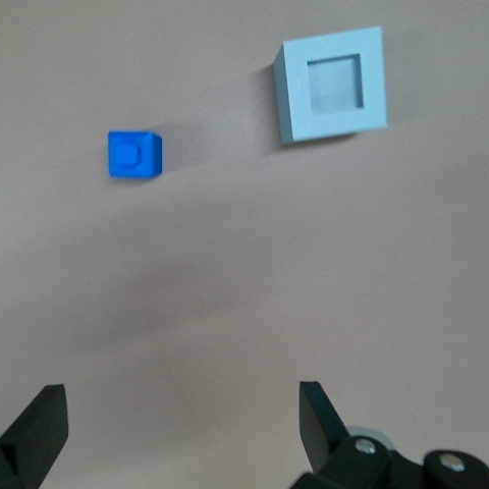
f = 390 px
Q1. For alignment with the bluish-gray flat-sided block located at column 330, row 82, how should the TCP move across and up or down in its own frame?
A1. Right 0.124 m / up 0.181 m.

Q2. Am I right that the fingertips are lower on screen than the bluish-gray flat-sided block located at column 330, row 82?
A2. Yes.

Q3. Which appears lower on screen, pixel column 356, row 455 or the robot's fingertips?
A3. Pixel column 356, row 455.

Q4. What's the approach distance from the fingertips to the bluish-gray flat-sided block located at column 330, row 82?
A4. About 0.250 m.

